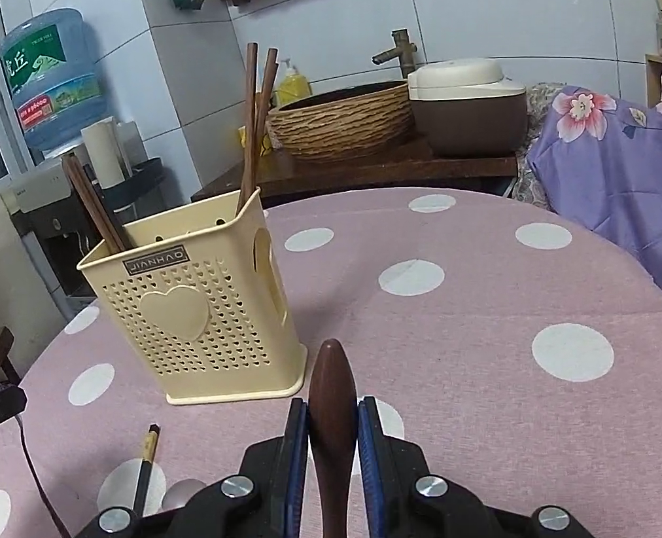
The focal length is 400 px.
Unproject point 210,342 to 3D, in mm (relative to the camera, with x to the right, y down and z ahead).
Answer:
(-92, 55, 294)

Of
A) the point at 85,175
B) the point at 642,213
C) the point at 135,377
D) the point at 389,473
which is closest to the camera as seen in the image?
the point at 389,473

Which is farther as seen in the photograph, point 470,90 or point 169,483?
point 470,90

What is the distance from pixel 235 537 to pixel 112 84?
48.95 inches

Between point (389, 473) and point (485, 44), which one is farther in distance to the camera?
point (485, 44)

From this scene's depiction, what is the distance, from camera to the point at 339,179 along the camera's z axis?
858 millimetres

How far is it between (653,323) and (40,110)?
125.2cm

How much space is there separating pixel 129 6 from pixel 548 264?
112.8 centimetres

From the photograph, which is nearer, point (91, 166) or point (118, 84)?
point (91, 166)

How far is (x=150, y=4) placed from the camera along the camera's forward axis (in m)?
0.829

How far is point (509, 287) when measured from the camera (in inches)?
14.56

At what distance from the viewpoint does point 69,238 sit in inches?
39.50

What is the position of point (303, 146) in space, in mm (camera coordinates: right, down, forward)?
(-64, -285, 909)

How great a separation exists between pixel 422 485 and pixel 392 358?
258mm

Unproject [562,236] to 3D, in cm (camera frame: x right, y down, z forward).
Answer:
(27.6, -4.4, 42.6)

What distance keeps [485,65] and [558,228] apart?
15.49 inches

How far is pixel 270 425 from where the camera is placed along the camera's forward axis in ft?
0.960

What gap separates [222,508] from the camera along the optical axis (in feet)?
0.222

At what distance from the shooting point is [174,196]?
3.658ft

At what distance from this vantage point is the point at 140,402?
34.8 centimetres

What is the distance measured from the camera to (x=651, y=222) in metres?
0.554

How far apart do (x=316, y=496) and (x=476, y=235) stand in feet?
1.180

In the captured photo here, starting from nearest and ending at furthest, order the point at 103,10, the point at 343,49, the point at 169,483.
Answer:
the point at 169,483
the point at 103,10
the point at 343,49
